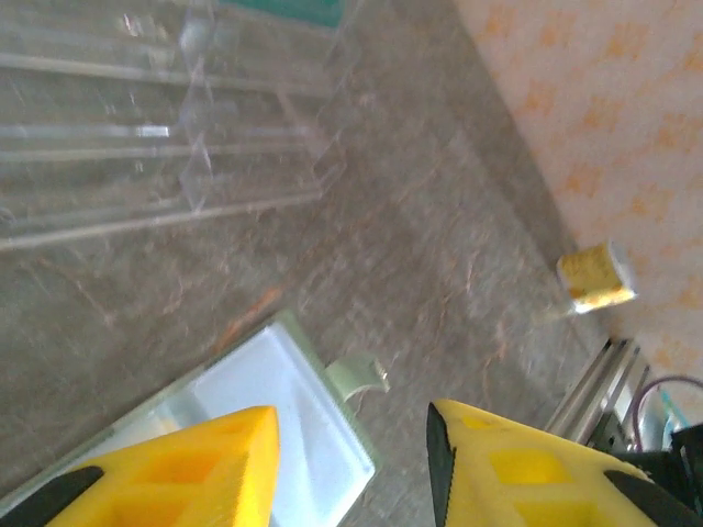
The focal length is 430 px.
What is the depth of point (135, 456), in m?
0.069
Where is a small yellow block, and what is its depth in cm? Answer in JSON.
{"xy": [595, 278], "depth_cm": 49.5}
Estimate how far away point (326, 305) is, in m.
0.265
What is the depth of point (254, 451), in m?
0.077
